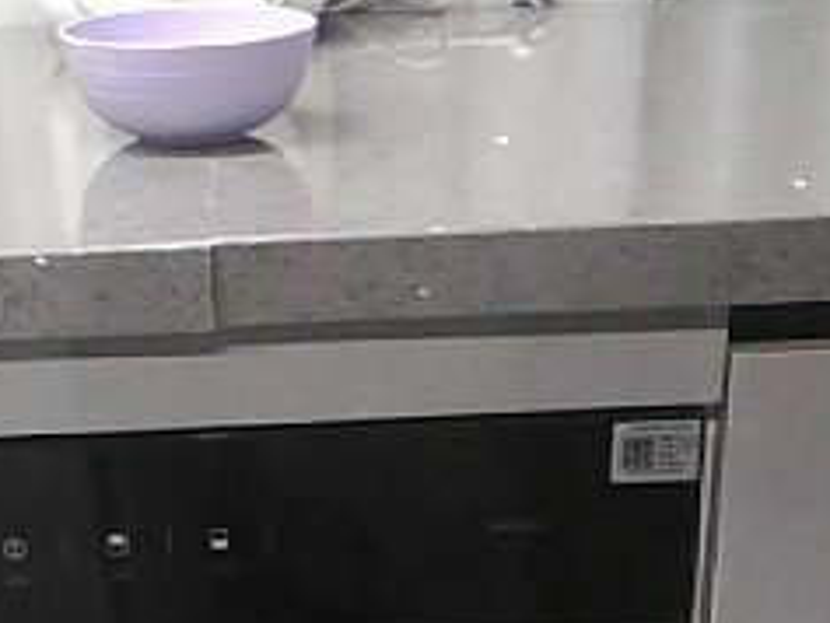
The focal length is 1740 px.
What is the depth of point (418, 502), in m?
0.796
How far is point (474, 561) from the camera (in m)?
0.808
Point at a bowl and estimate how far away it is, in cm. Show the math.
Position in the image: (173, 71)
Opposite edges: (75, 77), (299, 77)
Span in the image = 299 - 75 = 224 px
Real span: about 11.3 cm
Distance from the camera = focal length * real span / span in the image = 1740 * 11.3 / 224 = 87.8 cm
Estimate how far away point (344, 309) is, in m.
0.747
